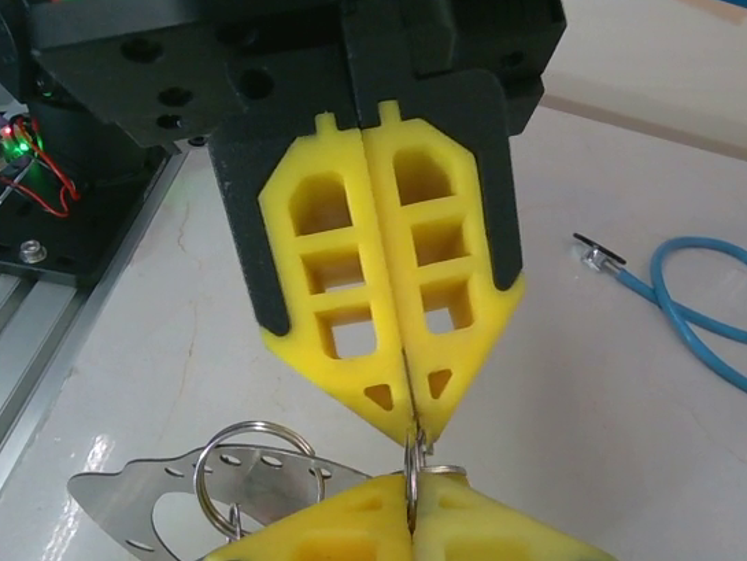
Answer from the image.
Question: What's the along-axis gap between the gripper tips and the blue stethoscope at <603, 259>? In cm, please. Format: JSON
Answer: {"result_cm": 32.3}

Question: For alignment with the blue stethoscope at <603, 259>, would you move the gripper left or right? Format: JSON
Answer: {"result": "right"}

